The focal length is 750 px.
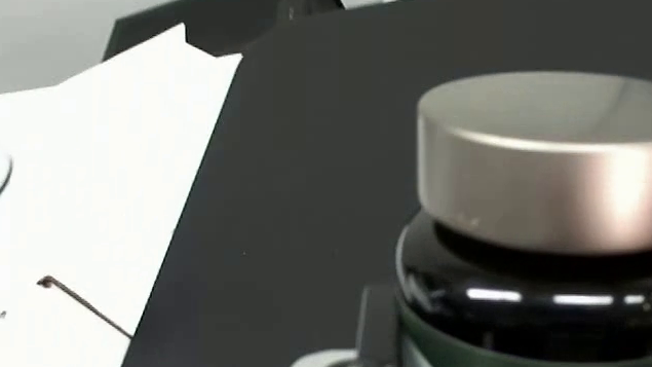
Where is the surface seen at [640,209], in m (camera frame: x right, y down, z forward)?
(0.052, 0.004, 0.121)

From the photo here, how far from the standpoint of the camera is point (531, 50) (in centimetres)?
57.3

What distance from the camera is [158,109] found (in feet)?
2.566

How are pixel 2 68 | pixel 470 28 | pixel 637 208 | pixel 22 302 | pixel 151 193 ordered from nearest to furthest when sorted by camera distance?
pixel 637 208, pixel 22 302, pixel 470 28, pixel 151 193, pixel 2 68

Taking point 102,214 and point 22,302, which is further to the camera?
point 102,214

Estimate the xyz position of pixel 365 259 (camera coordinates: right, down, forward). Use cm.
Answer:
(2.8, 5.3, 52.5)

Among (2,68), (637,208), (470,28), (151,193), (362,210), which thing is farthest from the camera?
(2,68)

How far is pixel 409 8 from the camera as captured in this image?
2.203 ft

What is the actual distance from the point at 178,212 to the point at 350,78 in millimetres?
189

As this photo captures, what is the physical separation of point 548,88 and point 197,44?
1.249m

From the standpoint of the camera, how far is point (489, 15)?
2.031 ft

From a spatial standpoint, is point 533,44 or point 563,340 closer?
point 563,340

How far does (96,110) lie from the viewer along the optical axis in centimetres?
83.1

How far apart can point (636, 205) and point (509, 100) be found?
0.035 metres

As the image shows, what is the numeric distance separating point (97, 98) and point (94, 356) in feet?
1.235

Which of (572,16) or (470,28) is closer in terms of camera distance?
(572,16)

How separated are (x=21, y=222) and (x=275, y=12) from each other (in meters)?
0.658

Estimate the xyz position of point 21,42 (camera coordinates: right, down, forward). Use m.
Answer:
(-0.636, -0.292, 1.700)

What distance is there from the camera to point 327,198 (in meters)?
0.578

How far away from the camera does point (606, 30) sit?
55.1cm

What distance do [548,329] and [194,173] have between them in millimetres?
594

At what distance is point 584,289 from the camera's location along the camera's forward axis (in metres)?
0.124

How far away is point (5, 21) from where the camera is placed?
1.660 m
